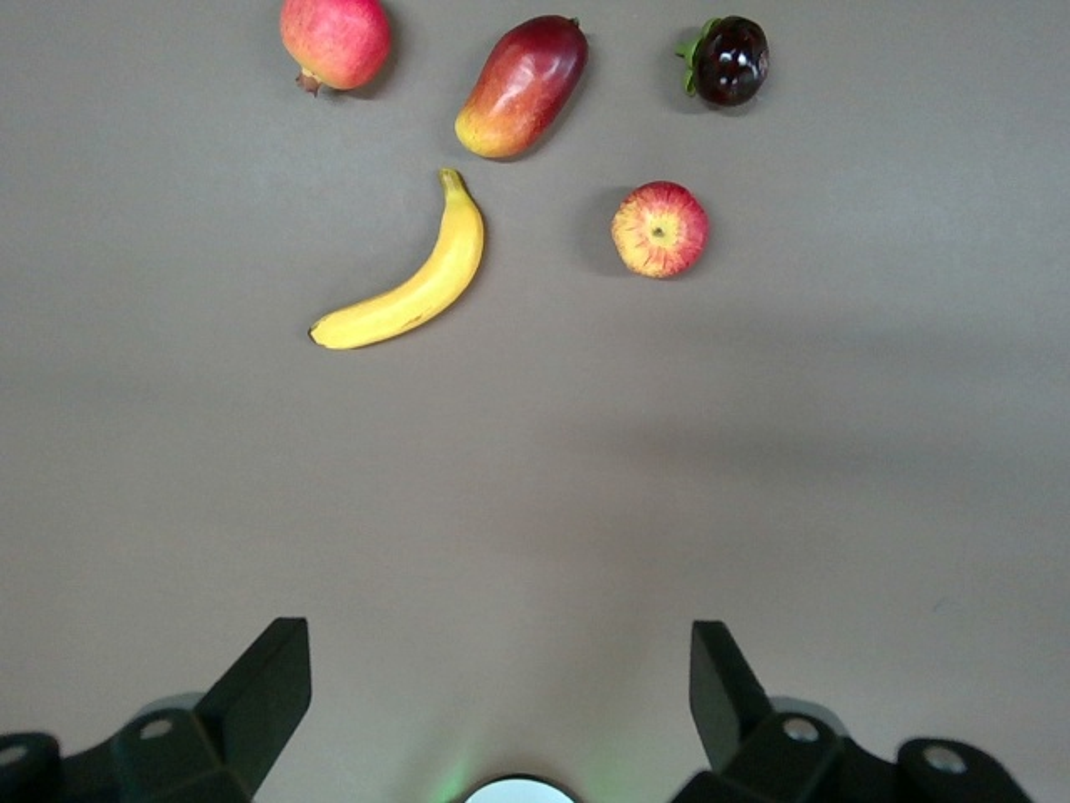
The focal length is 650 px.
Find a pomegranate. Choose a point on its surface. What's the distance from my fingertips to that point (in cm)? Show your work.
Where the fingertips would meet: pixel (499, 653), depth ≈ 16.4 cm
Pomegranate: pixel (336, 37), depth ≈ 47.6 cm
Forward = object depth - fingertip depth = 47.6 - 16.4 = 31.2 cm
Right of the fingertips ≈ -14.0 cm
Down from the fingertips ≈ -33.7 cm
Distance = √(forward² + right² + down²) = √(31.2² + (-14.0)² + (-33.7)²) = 48.0 cm
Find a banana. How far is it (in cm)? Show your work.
Position in the image: (385, 317)
Edge pixels: (356, 347), (474, 202)
Apparent size = √((474 - 356)² + (347 - 202)²) = 187 px
True size ≈ 16.0 cm
Distance = focal length × true size / apparent size = 650 × 16.0 / 187 = 55.6 cm
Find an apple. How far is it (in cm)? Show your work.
Position in the image: (659, 230)
Edge pixels: (639, 188), (681, 272)
Apparent size = √((681 - 639)² + (272 - 188)²) = 94 px
True size ≈ 7.2 cm
Distance = focal length × true size / apparent size = 650 × 7.2 / 94 = 49.8 cm
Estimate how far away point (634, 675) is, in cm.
66.6
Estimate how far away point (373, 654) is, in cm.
68.1
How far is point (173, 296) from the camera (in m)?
0.60
